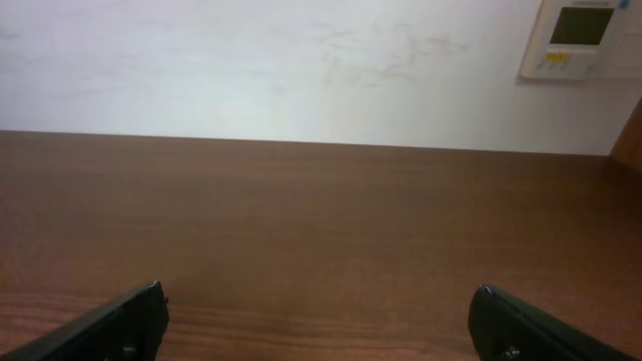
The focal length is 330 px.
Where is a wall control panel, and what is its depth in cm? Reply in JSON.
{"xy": [581, 37], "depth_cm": 53.5}
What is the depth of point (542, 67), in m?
0.558
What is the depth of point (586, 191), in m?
0.512
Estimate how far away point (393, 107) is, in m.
0.599
